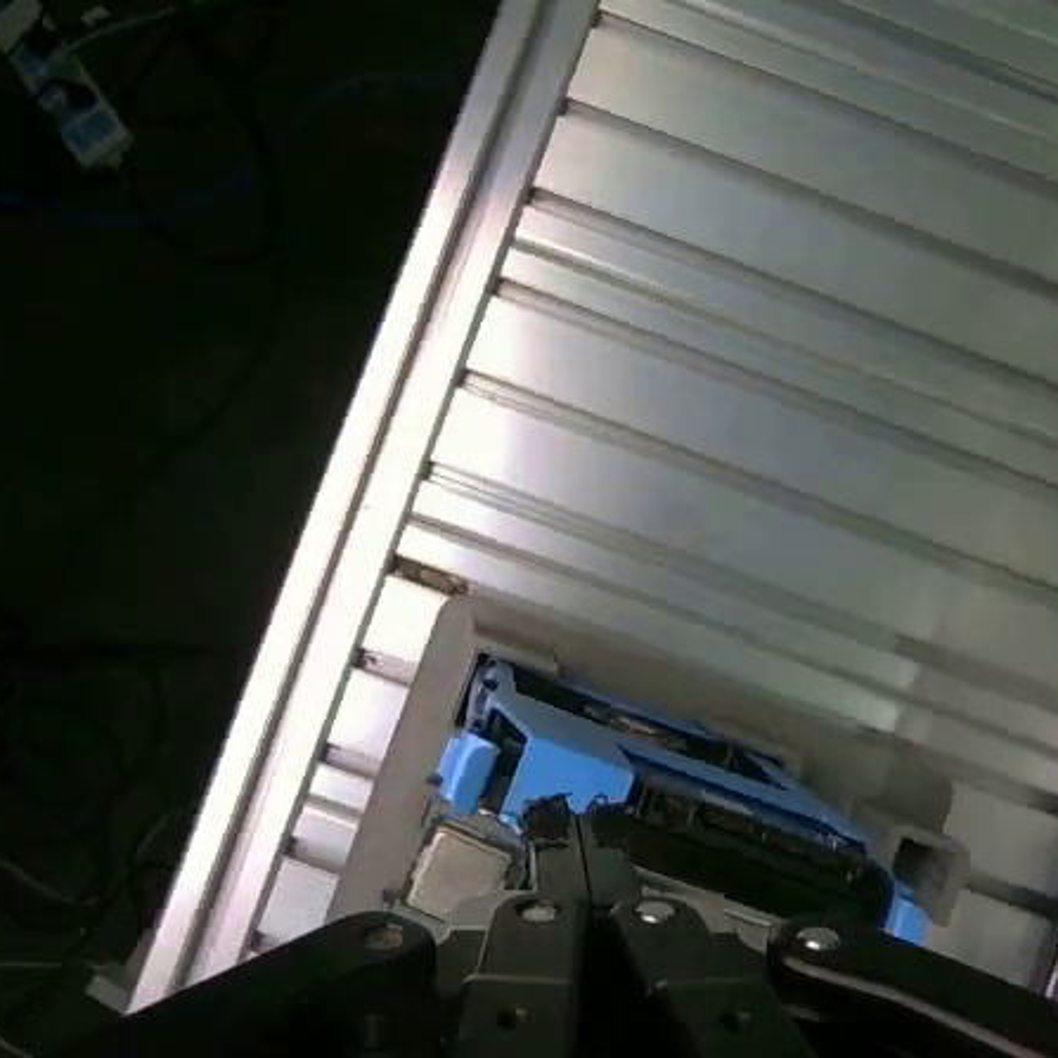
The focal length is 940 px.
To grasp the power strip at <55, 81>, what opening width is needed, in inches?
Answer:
Around 2.8 in, I'd say.
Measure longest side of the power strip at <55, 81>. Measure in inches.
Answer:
It measures roughly 9.2 in.
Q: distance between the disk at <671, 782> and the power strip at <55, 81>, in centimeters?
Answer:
It comes to 126.1 cm.
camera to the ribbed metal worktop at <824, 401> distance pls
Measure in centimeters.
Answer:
37.9 cm.
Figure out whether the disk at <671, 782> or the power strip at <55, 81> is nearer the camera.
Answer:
It's the disk.
